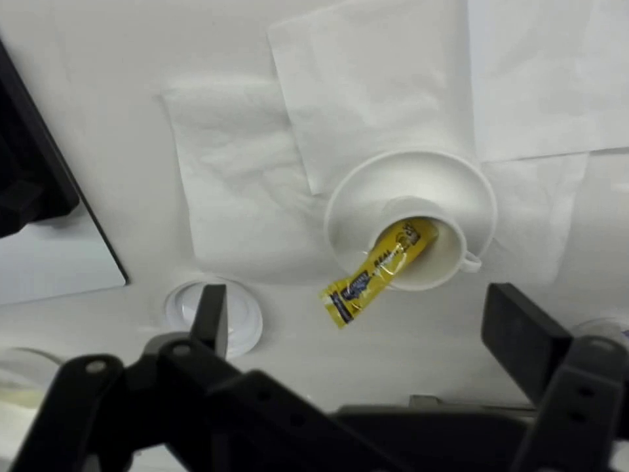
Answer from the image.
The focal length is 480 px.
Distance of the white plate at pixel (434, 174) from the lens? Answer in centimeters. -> Roughly 33.9 cm.
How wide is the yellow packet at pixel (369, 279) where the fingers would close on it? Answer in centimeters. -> My estimate is 2.4 cm.
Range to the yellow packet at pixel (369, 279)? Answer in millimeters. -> Around 320 mm.
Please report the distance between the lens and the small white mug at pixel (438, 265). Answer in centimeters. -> Around 33.3 cm.
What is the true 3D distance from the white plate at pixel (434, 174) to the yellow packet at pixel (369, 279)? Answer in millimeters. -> 90 mm or so.
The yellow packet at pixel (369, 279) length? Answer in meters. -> 0.094 m end to end.
